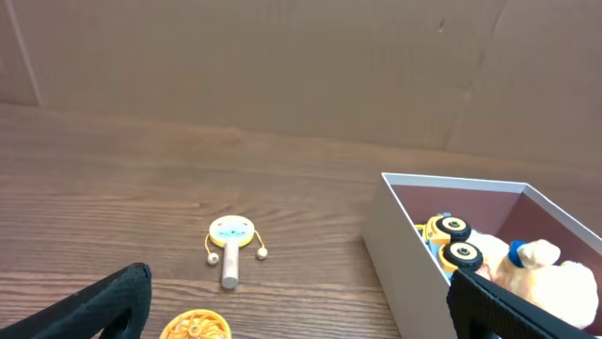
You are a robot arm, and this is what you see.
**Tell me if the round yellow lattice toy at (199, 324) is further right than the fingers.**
no

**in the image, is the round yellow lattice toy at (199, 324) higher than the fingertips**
no

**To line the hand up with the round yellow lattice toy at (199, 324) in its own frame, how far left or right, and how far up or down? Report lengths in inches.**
left: 3.0 and down: 5.2

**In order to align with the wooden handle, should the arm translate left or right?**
left

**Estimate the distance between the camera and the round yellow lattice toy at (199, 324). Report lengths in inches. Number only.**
9.0

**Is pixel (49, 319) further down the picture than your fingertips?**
yes

